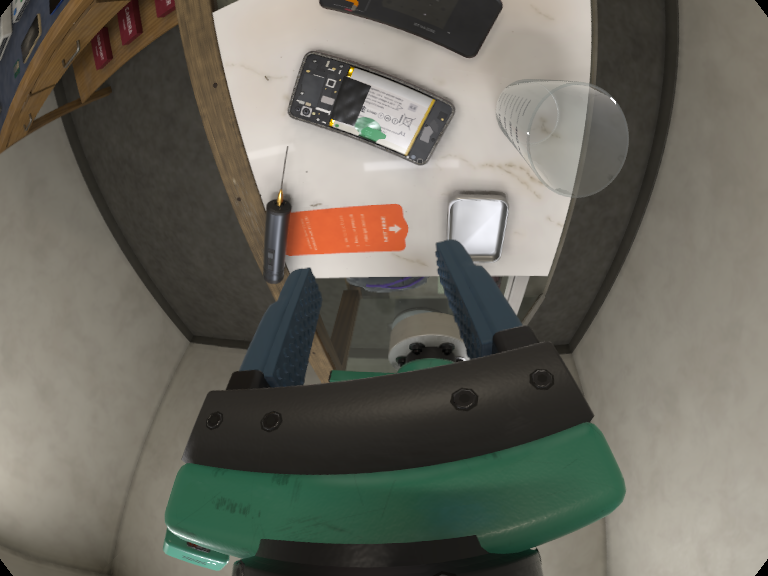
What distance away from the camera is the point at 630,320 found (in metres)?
1.07

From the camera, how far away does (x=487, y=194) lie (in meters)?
0.29

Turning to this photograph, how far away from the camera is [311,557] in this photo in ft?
0.07

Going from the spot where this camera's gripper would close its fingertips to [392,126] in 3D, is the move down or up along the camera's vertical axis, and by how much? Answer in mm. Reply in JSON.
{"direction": "up", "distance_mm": 150}

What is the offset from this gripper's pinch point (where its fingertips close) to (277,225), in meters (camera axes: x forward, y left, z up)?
(0.190, 0.122, 0.067)

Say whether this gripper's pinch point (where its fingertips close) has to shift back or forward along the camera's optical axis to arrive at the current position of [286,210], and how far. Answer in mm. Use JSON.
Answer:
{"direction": "forward", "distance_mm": 183}

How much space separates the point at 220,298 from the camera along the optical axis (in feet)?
5.80

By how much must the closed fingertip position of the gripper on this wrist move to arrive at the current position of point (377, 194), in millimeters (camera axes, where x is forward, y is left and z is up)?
(185, 4, 98)

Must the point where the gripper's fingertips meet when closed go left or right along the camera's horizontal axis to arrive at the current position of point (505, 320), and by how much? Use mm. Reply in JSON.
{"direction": "right", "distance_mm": 34}

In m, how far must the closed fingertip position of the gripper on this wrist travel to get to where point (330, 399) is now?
0.08

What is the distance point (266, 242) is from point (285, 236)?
0.03 m

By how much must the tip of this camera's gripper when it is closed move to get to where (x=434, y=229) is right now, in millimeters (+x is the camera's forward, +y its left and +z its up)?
(210, -64, 63)

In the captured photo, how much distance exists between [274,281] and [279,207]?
117 mm

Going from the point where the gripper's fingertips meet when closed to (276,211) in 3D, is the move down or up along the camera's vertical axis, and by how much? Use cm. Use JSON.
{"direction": "up", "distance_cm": 8.0}

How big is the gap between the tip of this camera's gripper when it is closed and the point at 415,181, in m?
0.20

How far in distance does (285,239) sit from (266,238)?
0.02 metres

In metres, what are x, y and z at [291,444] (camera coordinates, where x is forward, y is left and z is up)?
(0.041, 0.016, -0.027)

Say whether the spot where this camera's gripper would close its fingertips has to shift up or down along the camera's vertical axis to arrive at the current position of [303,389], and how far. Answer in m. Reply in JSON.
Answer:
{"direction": "down", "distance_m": 0.027}

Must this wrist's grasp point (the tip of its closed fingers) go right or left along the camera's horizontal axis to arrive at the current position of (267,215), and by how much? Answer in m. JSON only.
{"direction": "left", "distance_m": 0.133}

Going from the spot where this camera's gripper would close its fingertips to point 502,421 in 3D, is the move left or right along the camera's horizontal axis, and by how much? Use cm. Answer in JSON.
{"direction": "right", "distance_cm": 2.2}
